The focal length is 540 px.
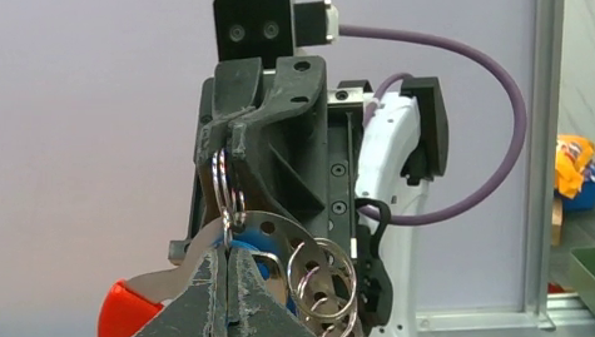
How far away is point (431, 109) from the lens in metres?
0.51

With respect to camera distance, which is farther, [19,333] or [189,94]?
[19,333]

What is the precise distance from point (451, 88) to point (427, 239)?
0.23m

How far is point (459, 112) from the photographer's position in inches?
31.79

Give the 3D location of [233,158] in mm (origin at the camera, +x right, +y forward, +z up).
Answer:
(-18, 147, 3)

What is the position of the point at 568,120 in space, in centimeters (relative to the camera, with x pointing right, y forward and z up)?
(174.5, 377.2, 30.4)

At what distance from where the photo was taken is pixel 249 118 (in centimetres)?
16.8

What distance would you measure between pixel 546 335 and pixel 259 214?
2.607 ft

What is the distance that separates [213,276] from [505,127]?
2.506ft

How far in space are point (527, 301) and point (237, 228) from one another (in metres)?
0.83

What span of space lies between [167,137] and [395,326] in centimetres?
46.4

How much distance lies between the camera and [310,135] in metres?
0.23

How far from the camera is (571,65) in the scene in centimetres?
366.3

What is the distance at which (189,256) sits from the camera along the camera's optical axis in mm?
187

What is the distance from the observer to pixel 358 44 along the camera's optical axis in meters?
0.78

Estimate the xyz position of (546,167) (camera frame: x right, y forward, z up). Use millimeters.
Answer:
(350, 815, 0)

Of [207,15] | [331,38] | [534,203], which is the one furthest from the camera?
[534,203]

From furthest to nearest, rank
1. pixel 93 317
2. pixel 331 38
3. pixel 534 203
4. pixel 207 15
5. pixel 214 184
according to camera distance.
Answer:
pixel 93 317 → pixel 534 203 → pixel 207 15 → pixel 331 38 → pixel 214 184

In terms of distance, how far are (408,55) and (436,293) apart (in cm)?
38.1

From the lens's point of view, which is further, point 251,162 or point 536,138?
point 536,138

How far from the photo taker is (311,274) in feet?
0.63

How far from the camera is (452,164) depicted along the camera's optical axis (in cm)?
83.0

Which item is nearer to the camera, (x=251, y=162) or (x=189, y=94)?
(x=251, y=162)
